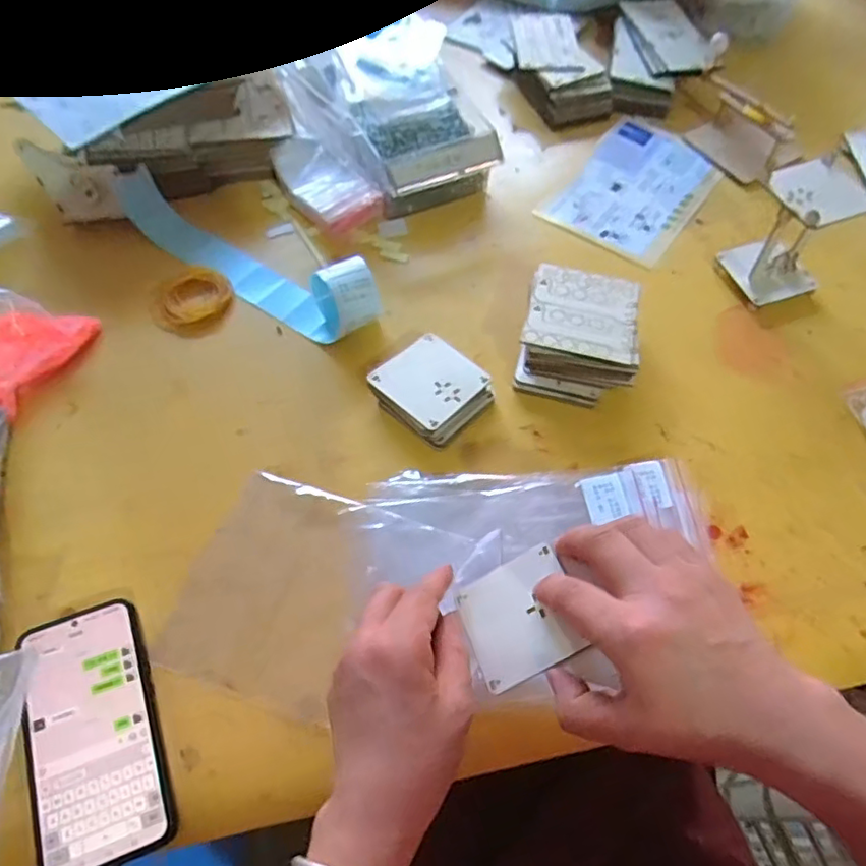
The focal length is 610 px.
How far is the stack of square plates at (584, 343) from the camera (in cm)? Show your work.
Edge pixels: (595, 273), (569, 402)
True size: about 11.5 cm
Apparent size = sqrt((595 - 569)^2 + (402 - 273)^2) = 132 px
Depth = focal length * true size / apparent size = 610 * 11.5 / 132 = 53.1 cm
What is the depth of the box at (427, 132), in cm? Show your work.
Edge pixels: (437, 64), (480, 192)
True size: about 13.8 cm
Apparent size = sqrt((480 - 437)^2 + (192 - 64)^2) = 135 px
Depth = focal length * true size / apparent size = 610 * 13.8 / 135 = 62.4 cm
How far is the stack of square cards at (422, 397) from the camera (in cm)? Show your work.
Edge pixels: (396, 353), (468, 424)
True size: about 8.4 cm
Apparent size = sqrt((468 - 396)^2 + (424 - 353)^2) = 101 px
Depth = focal length * true size / apparent size = 610 * 8.4 / 101 = 50.7 cm
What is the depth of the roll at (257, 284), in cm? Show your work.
Edge pixels: (120, 205), (380, 315)
True size: about 25.8 cm
Apparent size = sqrt((380 - 120)^2 + (315 - 205)^2) = 282 px
Depth = focal length * true size / apparent size = 610 * 25.8 / 282 = 55.8 cm
